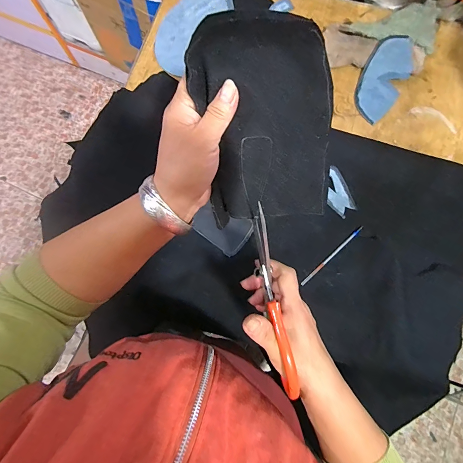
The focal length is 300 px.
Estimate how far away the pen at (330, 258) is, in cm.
45.2
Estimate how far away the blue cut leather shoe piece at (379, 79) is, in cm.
51.5
